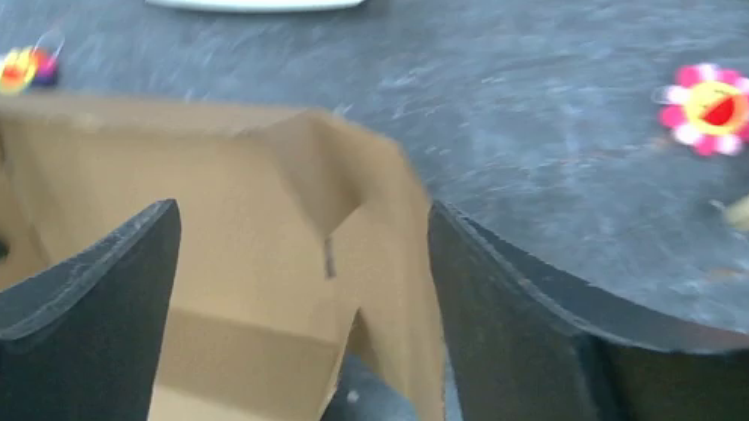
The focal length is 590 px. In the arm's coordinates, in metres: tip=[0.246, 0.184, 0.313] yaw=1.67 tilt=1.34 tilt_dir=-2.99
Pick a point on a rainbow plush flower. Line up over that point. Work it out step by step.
Rainbow plush flower: pixel (713, 112)
Spot straight below the gripper: (397, 343)
Offset right in the picture ≈ 0.235 m
Offset up in the picture ≈ 0.150 m
Picture right, in the arm's axes = (cos(yaw), sin(yaw)) = (cos(1.67), sin(1.67)) = (-0.099, 0.995)
Picture up, in the arm's axes = (-sin(yaw), cos(yaw)) = (-0.995, -0.099)
Move = offset right * picture right + offset up * picture up = 0.235 * (-0.099, 0.995) + 0.150 * (-0.995, -0.099) = (-0.173, 0.219) m
Goal = tip + move = (0.246, 0.184) + (-0.173, 0.219) = (0.073, 0.403) m
Length of the move = sqrt((-0.173)^2 + 0.219^2) = 0.279 m
Already lined up (within 0.02 m)? 0.279 >= 0.02, so no
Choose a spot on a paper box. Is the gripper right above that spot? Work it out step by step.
Paper box: pixel (304, 266)
Spot straight below the gripper: (397, 343)
Offset right in the picture ≈ -0.056 m
Offset up in the picture ≈ 0.050 m
Picture right, in the arm's axes = (cos(yaw), sin(yaw)) = (cos(1.67), sin(1.67)) = (-0.099, 0.995)
Picture up, in the arm's axes = (-sin(yaw), cos(yaw)) = (-0.995, -0.099)
Move = offset right * picture right + offset up * picture up = -0.056 * (-0.099, 0.995) + 0.050 * (-0.995, -0.099) = (-0.044, -0.061) m
Goal = tip + move = (0.246, 0.184) + (-0.044, -0.061) = (0.202, 0.123) m
Length of the move = sqrt((-0.044)^2 + (-0.061)^2) = 0.075 m
Lined up (within 0.02 m)? 0.075 >= 0.02, so no
